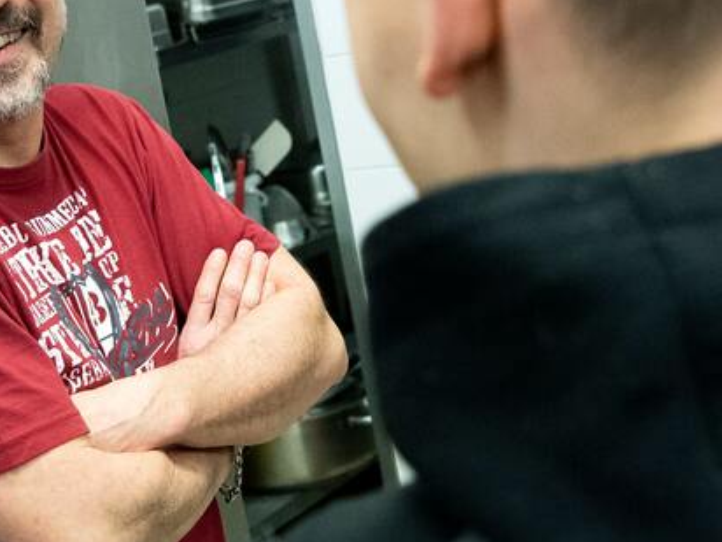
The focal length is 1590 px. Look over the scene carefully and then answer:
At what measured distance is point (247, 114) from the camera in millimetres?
3169

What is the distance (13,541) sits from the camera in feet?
4.79

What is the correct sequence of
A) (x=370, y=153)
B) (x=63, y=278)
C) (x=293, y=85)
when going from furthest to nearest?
(x=293, y=85) > (x=370, y=153) > (x=63, y=278)

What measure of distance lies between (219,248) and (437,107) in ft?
4.05

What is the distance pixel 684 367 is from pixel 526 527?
0.26 ft

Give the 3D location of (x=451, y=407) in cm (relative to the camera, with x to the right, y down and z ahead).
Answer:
(3, 5, 57)

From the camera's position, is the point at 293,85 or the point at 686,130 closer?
the point at 686,130

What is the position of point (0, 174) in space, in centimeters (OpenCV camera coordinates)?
(-39, -10, 168)

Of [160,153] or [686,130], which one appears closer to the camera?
[686,130]

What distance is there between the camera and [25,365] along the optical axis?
1515 millimetres

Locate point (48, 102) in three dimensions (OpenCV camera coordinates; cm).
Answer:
(-37, -20, 186)

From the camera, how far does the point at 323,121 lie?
2713 mm

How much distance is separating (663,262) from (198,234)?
4.52 feet

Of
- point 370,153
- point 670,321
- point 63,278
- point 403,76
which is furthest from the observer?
point 370,153

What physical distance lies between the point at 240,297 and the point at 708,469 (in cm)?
131

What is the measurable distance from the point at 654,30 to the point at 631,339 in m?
0.13

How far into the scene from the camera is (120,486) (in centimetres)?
151

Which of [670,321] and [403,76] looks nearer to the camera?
[670,321]

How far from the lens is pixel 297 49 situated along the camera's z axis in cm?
282

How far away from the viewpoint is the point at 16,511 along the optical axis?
1.45 m

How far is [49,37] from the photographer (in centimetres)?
182

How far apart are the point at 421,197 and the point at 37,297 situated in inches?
43.6

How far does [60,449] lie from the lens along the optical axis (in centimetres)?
148
